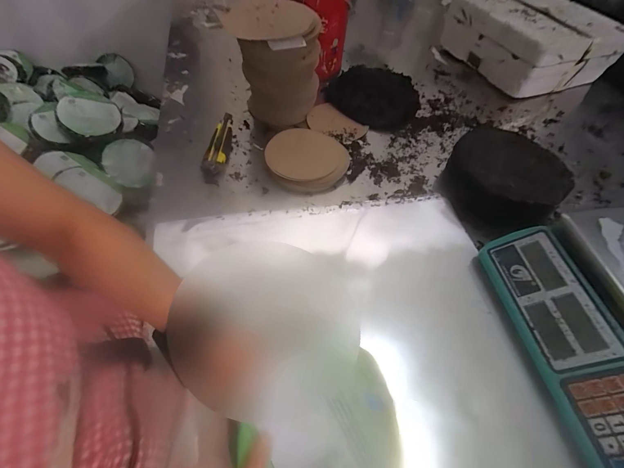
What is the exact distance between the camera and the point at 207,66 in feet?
2.528

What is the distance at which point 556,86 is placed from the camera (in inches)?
30.54

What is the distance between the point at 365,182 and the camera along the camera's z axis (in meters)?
0.591

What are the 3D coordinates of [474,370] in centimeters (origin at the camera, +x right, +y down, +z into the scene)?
(21.8, 18.3, 41.6)

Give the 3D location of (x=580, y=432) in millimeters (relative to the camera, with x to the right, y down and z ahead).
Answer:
(303, 224, 351)

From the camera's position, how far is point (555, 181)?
549mm

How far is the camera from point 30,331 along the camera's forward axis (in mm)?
192

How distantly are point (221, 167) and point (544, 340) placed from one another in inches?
22.12

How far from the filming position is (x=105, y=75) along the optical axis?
136.6 cm

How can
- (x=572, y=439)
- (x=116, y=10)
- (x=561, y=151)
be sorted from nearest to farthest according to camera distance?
1. (x=572, y=439)
2. (x=561, y=151)
3. (x=116, y=10)

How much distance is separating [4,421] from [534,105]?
1055 mm

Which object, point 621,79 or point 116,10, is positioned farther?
point 116,10

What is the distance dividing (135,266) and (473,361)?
0.430m

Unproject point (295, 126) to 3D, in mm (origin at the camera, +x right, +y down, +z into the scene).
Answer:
(-35, -227, 657)

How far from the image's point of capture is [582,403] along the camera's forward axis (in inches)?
14.06

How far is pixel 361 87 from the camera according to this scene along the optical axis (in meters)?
0.726

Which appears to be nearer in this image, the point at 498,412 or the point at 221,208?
the point at 498,412

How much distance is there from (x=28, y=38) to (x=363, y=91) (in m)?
1.446

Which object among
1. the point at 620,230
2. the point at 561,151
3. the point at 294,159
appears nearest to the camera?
the point at 620,230

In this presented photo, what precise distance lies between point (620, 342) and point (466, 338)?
163mm

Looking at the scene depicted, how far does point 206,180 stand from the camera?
1.863 ft

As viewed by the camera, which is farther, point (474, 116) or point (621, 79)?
point (621, 79)

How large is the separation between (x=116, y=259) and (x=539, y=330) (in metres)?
0.503
